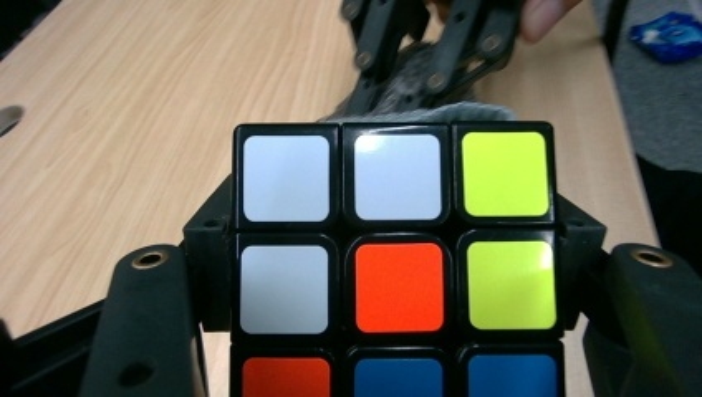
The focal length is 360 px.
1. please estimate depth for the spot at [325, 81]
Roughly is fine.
Maybe 28 centimeters.
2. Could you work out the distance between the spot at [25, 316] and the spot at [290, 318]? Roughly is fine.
Approximately 24 centimeters.
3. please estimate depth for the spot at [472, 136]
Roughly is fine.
I'd estimate 8 centimeters.
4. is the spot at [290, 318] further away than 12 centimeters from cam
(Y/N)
N
